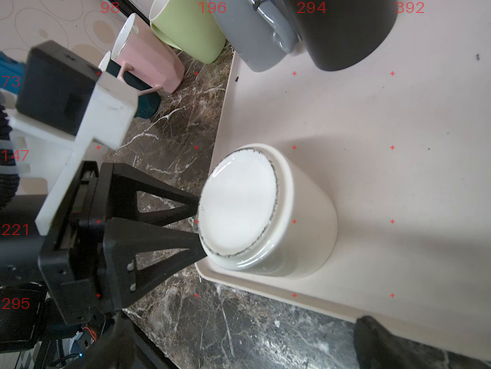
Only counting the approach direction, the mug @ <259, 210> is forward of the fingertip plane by 0.05 m.
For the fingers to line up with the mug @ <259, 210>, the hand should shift 0.01 m to the right.
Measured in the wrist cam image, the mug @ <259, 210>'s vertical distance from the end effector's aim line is 0.02 m up.
